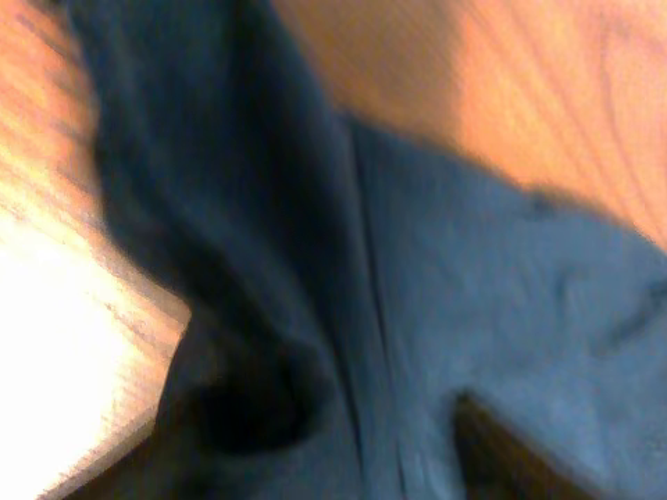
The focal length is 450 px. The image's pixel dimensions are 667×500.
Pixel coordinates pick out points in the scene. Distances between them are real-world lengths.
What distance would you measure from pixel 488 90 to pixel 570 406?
18.3cm

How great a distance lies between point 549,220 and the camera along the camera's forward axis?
0.768 feet

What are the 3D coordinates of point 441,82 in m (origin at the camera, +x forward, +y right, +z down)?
(0.200, 0.048, -0.074)

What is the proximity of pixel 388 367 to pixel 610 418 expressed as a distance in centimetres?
16.3

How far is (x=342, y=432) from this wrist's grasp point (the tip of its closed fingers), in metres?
0.123

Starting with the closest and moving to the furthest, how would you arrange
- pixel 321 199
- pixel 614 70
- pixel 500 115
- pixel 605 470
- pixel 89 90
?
pixel 89 90
pixel 321 199
pixel 500 115
pixel 614 70
pixel 605 470

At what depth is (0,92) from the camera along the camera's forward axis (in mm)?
143

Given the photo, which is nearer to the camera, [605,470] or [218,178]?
[218,178]

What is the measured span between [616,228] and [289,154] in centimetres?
19.5

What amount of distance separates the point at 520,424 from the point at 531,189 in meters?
0.127

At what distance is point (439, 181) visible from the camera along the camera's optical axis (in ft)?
0.678

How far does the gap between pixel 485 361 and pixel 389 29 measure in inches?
6.52

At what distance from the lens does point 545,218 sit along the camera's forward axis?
0.763ft

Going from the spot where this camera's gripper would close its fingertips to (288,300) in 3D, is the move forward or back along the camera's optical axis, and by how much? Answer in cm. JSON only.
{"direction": "forward", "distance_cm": 9.2}

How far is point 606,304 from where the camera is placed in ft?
0.850

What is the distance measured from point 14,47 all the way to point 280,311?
0.127 meters

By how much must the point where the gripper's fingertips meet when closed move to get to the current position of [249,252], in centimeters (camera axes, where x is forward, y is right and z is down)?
(8.3, -3.3, -3.3)

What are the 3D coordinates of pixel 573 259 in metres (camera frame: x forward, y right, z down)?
(0.245, 0.131, 0.005)

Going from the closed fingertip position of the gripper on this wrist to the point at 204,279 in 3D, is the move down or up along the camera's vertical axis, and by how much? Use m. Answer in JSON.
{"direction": "up", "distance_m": 0.022}

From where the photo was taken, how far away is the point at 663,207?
0.265 metres

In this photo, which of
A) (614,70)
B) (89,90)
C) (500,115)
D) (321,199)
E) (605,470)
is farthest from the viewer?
(605,470)

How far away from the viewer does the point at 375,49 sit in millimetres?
187

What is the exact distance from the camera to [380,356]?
0.209 m

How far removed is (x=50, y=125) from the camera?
0.490ft

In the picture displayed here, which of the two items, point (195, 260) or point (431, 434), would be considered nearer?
point (195, 260)

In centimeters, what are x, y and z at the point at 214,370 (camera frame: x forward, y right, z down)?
(18.1, -4.8, 4.8)
